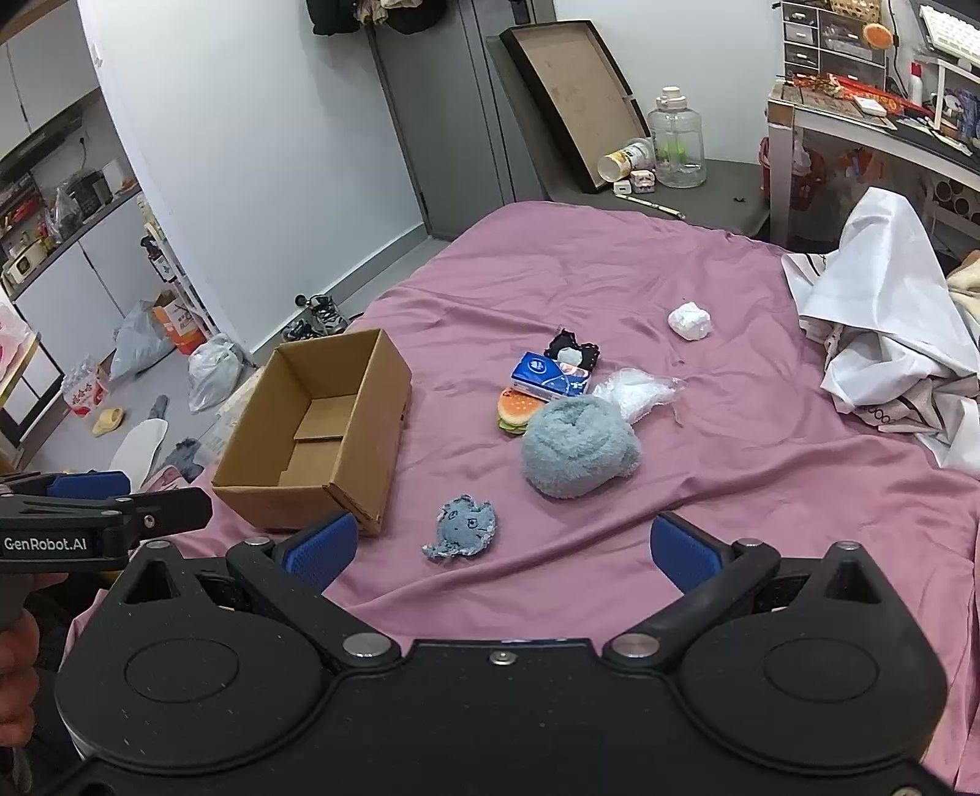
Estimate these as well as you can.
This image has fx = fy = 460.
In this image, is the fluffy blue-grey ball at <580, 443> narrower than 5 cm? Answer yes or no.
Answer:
no
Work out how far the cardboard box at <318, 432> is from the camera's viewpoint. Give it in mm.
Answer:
514 mm
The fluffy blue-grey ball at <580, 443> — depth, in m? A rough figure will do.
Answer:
0.34 m
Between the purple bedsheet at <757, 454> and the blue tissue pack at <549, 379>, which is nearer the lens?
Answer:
the purple bedsheet
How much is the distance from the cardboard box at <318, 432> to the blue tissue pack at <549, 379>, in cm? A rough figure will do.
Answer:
28 cm
